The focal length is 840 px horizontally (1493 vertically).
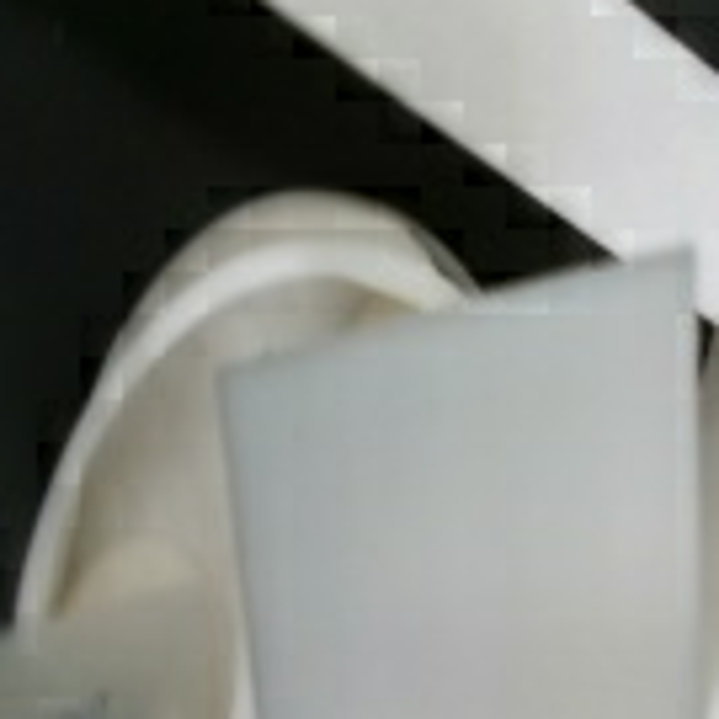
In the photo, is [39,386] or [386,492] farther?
[39,386]

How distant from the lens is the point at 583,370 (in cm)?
9.8

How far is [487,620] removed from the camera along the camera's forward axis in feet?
0.329

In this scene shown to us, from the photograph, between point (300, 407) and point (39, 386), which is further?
point (39, 386)

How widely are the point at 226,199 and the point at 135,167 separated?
1.6 centimetres

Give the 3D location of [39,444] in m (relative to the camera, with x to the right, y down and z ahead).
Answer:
(-0.058, 0.009, 0.160)

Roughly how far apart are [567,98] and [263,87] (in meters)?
0.056

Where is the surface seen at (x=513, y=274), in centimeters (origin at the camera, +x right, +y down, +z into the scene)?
(3.0, -0.9, 16.3)

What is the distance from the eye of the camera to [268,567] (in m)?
0.100

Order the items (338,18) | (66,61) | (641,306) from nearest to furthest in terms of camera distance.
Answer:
(641,306) → (338,18) → (66,61)

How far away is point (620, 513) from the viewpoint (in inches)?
3.91

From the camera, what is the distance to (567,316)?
9.7cm

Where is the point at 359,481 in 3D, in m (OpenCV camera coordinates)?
(0.000, 0.008, 0.099)

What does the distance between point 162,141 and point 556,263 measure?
0.246 feet

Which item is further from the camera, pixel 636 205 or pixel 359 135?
pixel 359 135

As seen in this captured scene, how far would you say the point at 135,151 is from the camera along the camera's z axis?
0.154 meters

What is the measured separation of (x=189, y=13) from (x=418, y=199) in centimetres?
4.5

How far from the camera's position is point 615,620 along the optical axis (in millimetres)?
100

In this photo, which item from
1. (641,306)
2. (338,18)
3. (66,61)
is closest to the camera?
(641,306)

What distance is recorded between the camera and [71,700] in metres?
0.136

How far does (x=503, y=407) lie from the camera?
0.322 feet

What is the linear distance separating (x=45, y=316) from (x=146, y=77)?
0.100 feet
